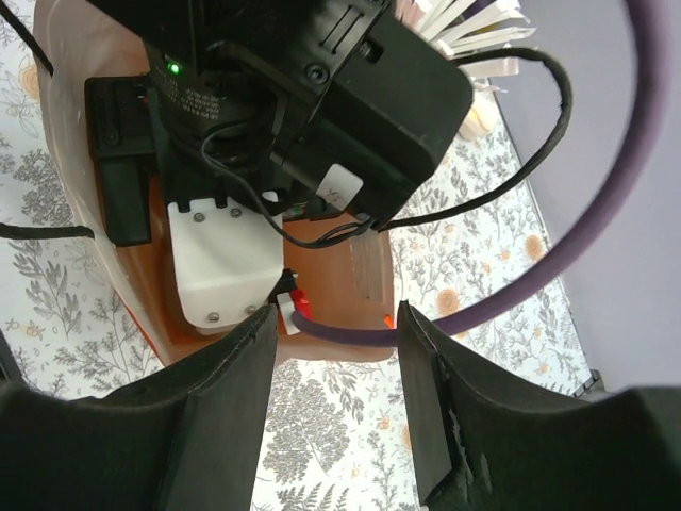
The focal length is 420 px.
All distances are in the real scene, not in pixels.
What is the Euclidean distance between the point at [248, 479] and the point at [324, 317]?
17.2 centimetres
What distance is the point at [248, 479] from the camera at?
10.5 centimetres
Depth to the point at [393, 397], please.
53.5 centimetres
